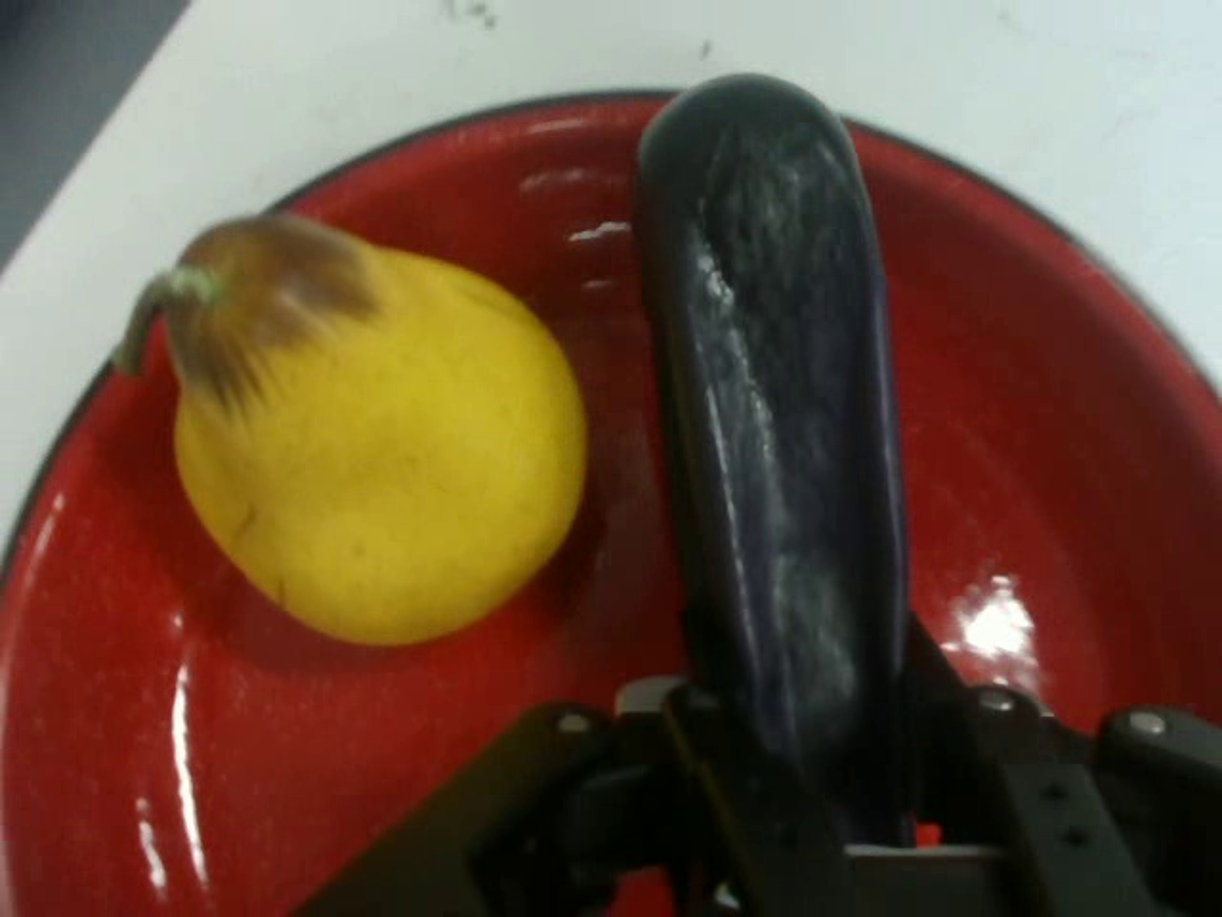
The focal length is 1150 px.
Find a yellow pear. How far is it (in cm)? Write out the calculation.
Position in the image: (373, 461)
Edge pixels: (193, 241), (524, 586)
Apparent size = sqrt((524 - 193)**2 + (586 - 241)**2) = 478 px
True size ~ 8.4 cm
Depth = focal length * true size / apparent size = 1150 * 8.4 / 478 = 20.2 cm
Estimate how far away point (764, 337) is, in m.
0.155
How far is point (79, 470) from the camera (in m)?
0.226
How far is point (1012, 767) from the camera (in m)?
0.116
